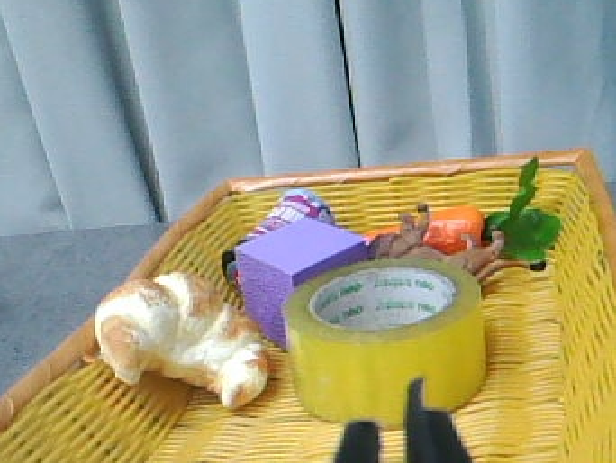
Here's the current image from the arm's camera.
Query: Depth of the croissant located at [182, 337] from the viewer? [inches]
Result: 19.4 inches
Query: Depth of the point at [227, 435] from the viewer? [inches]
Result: 18.7 inches
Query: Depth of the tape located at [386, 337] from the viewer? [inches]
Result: 17.5 inches
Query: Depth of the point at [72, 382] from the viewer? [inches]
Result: 18.2 inches
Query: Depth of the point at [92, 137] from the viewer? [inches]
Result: 31.8 inches
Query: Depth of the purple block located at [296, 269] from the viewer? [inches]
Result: 20.5 inches
